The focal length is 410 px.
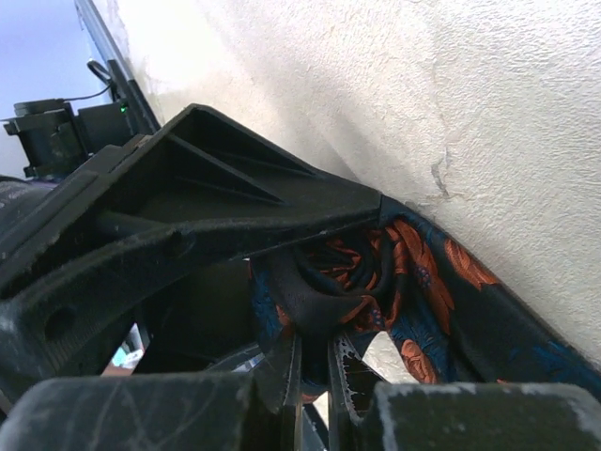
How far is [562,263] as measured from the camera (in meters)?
0.10

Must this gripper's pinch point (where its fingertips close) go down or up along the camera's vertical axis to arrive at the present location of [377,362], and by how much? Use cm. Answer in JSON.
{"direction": "down", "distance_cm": 3.4}

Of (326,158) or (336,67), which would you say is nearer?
(336,67)

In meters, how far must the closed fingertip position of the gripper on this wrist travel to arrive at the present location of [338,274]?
0.02

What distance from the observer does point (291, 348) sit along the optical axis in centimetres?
11.3

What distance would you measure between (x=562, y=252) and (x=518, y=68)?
0.157ft

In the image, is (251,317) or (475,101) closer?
(475,101)

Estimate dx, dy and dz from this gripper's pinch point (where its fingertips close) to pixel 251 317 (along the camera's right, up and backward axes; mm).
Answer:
(-27, 0, -25)

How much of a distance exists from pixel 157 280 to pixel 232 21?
0.17m

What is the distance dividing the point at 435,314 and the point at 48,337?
0.12m

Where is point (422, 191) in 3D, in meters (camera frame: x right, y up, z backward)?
(0.042, 0.012, -0.140)

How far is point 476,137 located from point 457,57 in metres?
0.02

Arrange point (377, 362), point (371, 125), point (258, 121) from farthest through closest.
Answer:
1. point (258, 121)
2. point (377, 362)
3. point (371, 125)

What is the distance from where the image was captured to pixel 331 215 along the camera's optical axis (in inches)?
5.51

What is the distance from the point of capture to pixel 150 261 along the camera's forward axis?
0.11 metres

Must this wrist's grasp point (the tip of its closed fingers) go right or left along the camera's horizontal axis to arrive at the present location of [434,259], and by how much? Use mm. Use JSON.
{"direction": "right", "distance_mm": 40}

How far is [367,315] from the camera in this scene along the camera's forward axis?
5.28 inches

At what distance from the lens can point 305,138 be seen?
19.8cm

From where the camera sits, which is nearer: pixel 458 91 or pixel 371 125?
pixel 458 91

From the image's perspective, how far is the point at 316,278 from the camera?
0.457 ft

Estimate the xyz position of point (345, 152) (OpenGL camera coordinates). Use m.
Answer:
(0.019, 0.031, -0.173)

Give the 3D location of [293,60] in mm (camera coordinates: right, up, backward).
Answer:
(-3, 74, -185)

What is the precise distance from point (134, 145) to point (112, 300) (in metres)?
0.07

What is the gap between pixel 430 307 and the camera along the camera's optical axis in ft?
0.47

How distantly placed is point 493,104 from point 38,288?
117 mm

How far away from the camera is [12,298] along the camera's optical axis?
0.09m

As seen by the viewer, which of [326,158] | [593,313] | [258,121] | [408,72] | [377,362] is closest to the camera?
[593,313]
